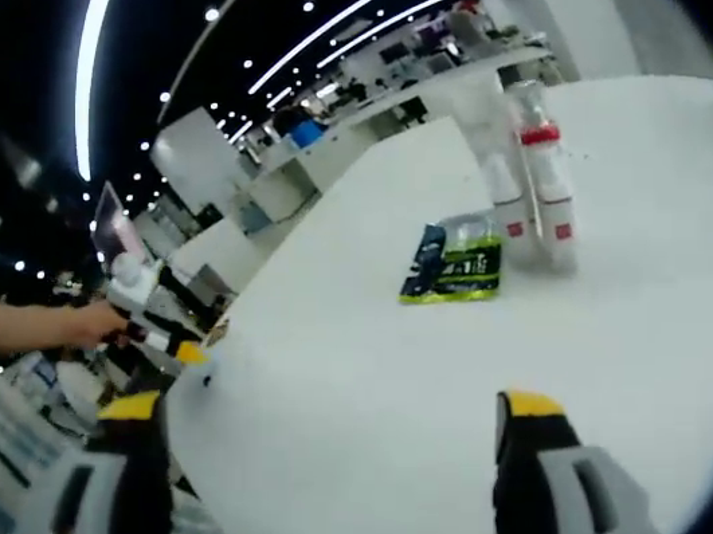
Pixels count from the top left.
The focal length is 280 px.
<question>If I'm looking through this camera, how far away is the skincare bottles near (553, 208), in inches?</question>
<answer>7.1 inches</answer>
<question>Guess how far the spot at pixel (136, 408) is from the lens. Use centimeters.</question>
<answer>7.3 centimeters</answer>
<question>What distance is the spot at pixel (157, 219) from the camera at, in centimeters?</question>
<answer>448.3 centimeters</answer>
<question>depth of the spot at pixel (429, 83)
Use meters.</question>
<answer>2.237 meters</answer>
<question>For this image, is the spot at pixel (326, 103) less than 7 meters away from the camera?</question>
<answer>Yes</answer>
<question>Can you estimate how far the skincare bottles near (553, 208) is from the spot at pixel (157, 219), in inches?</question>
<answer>235.1 inches</answer>
